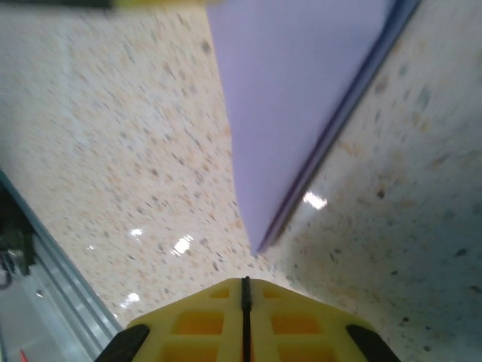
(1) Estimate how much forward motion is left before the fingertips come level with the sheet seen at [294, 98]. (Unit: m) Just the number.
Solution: 0.022
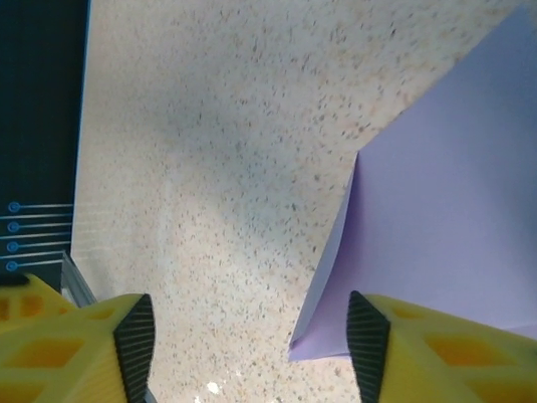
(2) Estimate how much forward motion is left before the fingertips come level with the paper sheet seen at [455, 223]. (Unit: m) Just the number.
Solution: 0.073
